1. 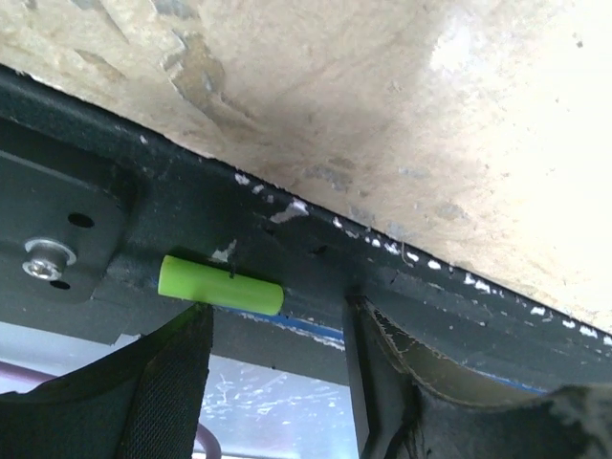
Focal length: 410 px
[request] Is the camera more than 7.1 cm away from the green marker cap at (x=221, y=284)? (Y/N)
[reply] Y.
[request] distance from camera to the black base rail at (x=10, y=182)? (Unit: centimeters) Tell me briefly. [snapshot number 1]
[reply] The depth is 9.9 cm.
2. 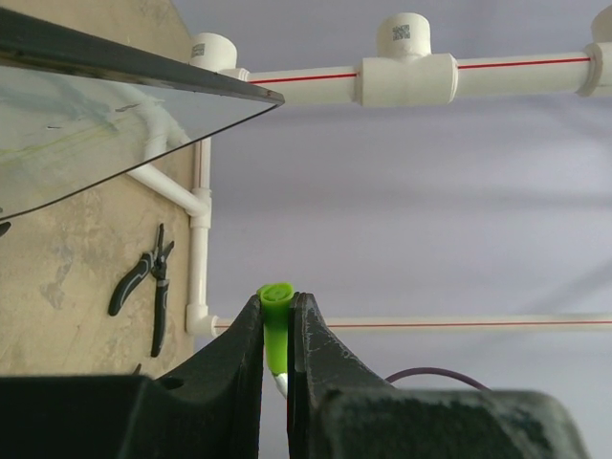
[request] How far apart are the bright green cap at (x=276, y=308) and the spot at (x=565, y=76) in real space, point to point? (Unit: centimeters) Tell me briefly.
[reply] Straight line: 25.6 cm.
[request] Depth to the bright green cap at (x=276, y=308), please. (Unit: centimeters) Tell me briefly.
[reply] About 12.8 cm from the camera.
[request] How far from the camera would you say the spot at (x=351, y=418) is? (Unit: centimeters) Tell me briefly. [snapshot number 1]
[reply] 28.5 cm from the camera.
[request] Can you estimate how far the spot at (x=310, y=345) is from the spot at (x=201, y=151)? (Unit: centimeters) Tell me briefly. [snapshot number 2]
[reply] My estimate is 64.4 cm.
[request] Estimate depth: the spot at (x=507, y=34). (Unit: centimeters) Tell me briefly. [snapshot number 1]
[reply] I'd estimate 7.3 cm.
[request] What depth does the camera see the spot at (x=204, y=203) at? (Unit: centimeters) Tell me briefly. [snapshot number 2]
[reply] It's 66.9 cm away.
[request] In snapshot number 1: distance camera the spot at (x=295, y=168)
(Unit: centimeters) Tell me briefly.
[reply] 10.2 cm from the camera.
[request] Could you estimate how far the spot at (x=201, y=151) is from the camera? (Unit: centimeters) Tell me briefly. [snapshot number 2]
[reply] I'd say 69.3 cm.
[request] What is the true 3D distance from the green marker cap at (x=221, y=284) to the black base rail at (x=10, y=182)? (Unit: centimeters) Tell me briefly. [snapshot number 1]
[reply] approx 6.4 cm
